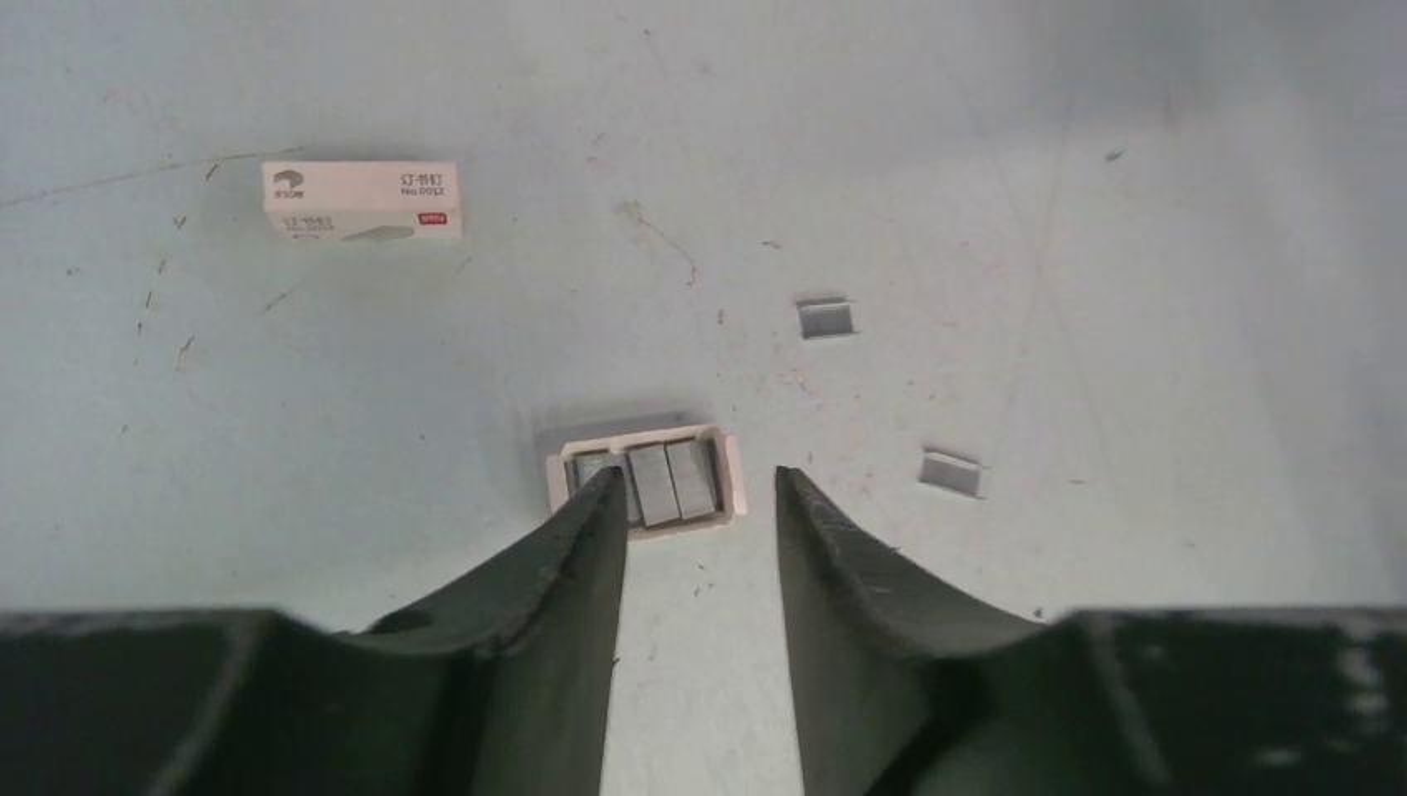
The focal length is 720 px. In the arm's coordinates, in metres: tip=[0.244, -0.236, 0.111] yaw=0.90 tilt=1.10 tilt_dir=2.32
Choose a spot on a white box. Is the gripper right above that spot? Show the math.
White box: pixel (374, 199)
Where the gripper would land: (620, 508)
Gap right in the picture ~ -0.081 m
Gap up in the picture ~ 0.090 m
Picture right, in the arm's axes = (cos(yaw), sin(yaw)) = (cos(0.90), sin(0.90)) = (0.622, 0.783)
Picture up, in the arm's axes = (-sin(yaw), cos(yaw)) = (-0.783, 0.622)
Move = gap right * picture right + gap up * picture up = -0.081 * (0.622, 0.783) + 0.090 * (-0.783, 0.622) = (-0.121, -0.007) m
Target = tip + move = (0.244, -0.236) + (-0.121, -0.007) = (0.123, -0.243) m
Distance to move = sqrt((-0.121)**2 + (-0.007)**2) = 0.121 m
Lined up (within 0.02 m)? 0.121 >= 0.02, so no
